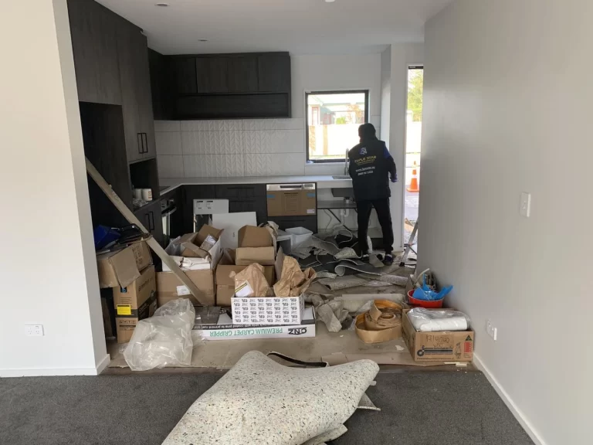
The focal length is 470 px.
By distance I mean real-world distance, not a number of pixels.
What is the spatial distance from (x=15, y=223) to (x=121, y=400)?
4.00 feet

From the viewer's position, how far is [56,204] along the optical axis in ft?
9.10

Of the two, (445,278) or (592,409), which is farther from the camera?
(445,278)

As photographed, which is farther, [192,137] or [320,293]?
[192,137]

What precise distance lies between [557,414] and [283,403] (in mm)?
1202

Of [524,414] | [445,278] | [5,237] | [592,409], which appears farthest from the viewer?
[445,278]

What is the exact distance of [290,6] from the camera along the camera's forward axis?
3.38m

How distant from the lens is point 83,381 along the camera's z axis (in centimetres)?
292

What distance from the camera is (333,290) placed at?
4324mm

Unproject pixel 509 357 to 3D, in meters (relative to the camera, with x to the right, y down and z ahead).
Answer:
(1.13, 0.72, 2.51)

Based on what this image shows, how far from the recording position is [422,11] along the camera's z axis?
3.63 meters

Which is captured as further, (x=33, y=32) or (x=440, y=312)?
(x=440, y=312)

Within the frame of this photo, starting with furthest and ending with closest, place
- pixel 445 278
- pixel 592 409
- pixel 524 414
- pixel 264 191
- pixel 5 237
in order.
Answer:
1. pixel 264 191
2. pixel 445 278
3. pixel 5 237
4. pixel 524 414
5. pixel 592 409

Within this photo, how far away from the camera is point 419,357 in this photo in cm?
301

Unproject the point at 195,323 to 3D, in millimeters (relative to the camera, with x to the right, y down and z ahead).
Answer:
(-746, 746, 3496)

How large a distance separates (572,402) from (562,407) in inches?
3.7

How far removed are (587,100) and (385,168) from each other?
3339 millimetres

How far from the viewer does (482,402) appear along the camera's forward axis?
259 centimetres

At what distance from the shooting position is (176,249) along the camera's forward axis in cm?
402

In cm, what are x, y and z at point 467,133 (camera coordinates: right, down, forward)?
(111, -58, 307)

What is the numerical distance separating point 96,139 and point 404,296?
110 inches

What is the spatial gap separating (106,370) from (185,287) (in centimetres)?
90

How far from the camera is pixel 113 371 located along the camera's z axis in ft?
9.95
